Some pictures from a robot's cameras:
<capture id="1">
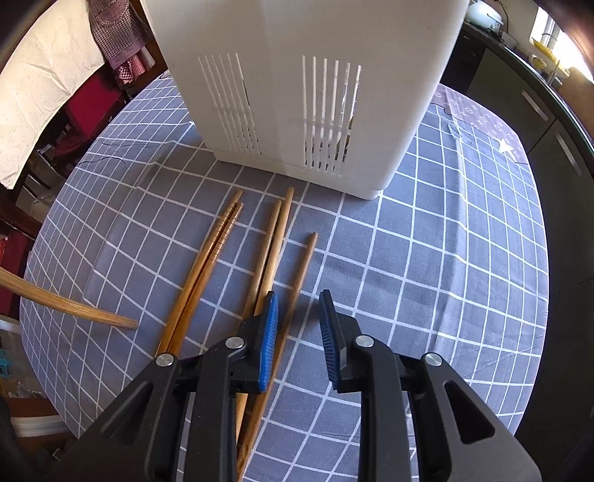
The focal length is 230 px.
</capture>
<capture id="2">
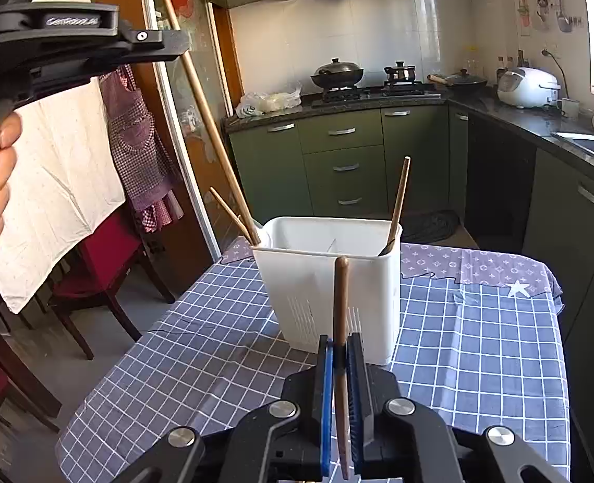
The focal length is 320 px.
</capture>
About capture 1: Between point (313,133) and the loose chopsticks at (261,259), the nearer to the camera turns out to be point (313,133).
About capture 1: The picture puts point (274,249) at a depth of 138 mm.
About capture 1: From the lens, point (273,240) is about 142 mm away.
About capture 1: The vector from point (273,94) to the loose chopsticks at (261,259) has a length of 93 mm.
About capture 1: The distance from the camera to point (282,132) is 114 mm.
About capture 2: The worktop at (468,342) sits 333 mm from the camera.
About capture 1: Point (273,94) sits 91 mm from the camera.
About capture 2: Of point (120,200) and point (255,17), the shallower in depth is point (120,200).
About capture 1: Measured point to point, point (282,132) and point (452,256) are 138 mm apart.
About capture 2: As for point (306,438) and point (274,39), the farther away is point (274,39).
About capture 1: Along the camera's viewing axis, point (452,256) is 133 mm out.
